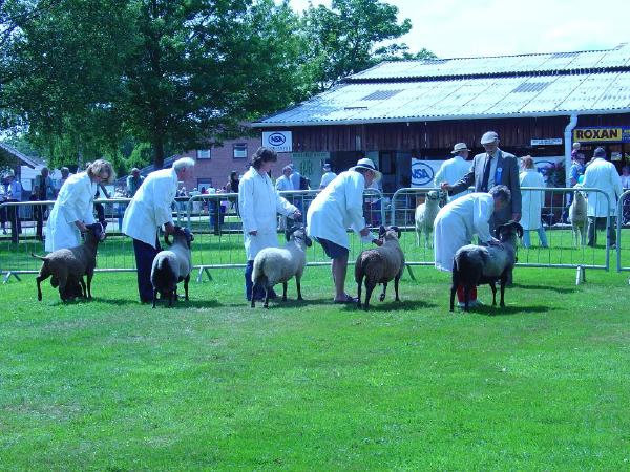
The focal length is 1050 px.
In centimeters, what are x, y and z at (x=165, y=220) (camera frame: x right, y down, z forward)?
(-191, -19, 1340)

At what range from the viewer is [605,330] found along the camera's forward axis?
10430mm

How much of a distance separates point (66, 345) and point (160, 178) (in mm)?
3449

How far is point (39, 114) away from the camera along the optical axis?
31.8m

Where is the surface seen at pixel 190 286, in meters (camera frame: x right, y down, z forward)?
(-1.84, 0.75, 15.50)

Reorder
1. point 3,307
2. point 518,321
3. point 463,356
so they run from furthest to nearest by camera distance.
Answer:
point 3,307
point 518,321
point 463,356

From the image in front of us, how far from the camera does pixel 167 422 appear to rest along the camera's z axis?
23.9ft

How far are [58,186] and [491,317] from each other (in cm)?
2268

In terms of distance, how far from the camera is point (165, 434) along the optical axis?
6980mm

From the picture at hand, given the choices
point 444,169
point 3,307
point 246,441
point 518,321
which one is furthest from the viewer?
point 444,169

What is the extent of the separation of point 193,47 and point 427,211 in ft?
76.1

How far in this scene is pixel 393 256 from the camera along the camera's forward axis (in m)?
12.5

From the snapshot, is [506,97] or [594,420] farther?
[506,97]

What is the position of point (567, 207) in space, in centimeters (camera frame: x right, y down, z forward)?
(441, -50, 1831)

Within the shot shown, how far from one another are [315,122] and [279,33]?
757cm

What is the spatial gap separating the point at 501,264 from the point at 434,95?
27.2 m

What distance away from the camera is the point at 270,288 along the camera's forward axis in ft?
42.3

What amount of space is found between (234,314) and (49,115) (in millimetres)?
21394

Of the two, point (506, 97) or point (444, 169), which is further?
point (506, 97)

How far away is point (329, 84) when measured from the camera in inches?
2506

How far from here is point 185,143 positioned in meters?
41.8

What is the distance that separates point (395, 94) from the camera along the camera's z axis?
39.7 meters

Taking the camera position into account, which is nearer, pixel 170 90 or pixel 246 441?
pixel 246 441
